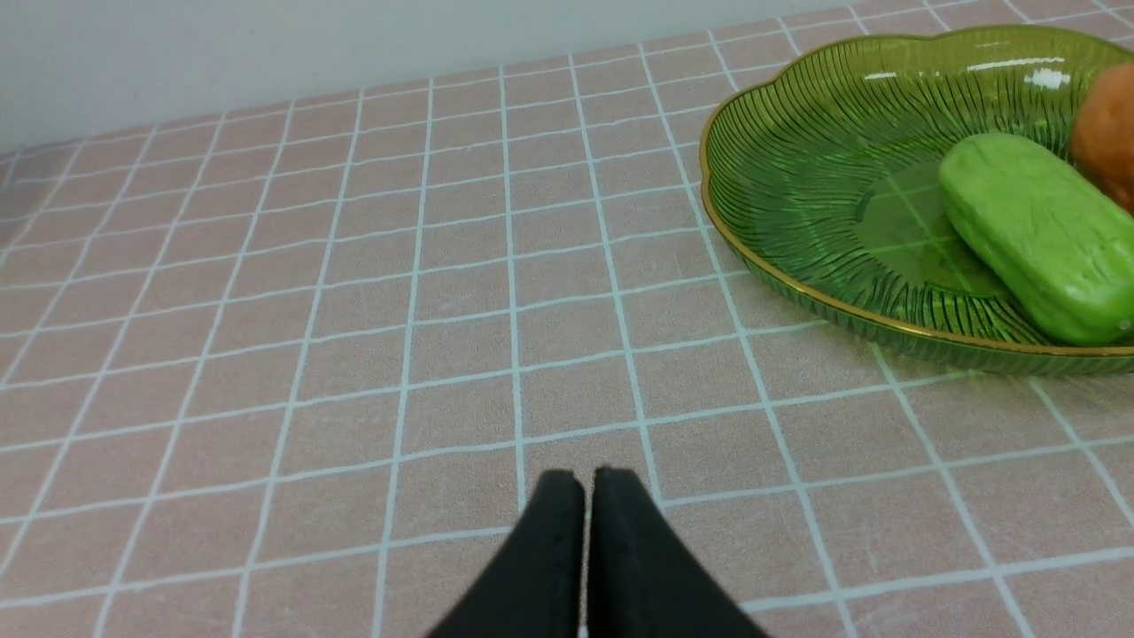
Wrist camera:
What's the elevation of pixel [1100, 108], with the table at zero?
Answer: 4.4 cm.
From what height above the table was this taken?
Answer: 22.5 cm.
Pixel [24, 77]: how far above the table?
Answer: 4.4 cm.
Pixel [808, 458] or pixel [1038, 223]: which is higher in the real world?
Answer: Pixel [1038, 223].
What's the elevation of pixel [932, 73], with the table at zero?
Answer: 2.7 cm.
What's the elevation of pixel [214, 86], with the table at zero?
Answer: 1.7 cm.
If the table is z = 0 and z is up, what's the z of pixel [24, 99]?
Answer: 3.0 cm.
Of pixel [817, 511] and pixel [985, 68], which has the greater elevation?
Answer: Pixel [985, 68].
